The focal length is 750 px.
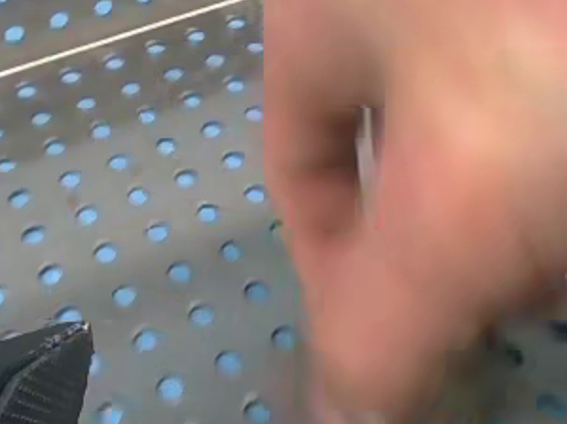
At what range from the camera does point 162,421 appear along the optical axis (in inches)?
6.92

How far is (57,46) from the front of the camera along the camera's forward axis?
0.259 meters

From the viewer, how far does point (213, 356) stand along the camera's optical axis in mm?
188

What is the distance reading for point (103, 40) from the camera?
0.266 metres

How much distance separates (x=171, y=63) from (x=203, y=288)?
0.311 feet

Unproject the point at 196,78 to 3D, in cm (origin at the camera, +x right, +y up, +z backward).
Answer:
(-3.0, 4.5, -25.5)

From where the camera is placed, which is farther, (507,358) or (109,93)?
(109,93)

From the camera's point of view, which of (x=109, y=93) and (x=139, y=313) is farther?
(x=109, y=93)

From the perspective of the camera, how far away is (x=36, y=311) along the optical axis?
0.643 feet

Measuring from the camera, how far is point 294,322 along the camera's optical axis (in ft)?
0.640

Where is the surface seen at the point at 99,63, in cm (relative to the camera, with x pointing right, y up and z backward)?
(-6.3, 5.1, -25.9)

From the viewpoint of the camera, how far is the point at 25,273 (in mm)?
204

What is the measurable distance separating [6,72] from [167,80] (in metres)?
0.056

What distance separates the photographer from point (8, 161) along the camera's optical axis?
232 mm

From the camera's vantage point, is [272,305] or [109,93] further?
[109,93]

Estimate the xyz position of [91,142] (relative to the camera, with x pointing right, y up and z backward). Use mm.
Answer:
(-60, 22, -236)

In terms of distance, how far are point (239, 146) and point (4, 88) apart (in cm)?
8.4

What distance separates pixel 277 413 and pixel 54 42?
6.10 inches

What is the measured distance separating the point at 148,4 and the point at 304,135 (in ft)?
0.508

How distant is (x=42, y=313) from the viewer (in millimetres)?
196

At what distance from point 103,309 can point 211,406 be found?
4.1cm
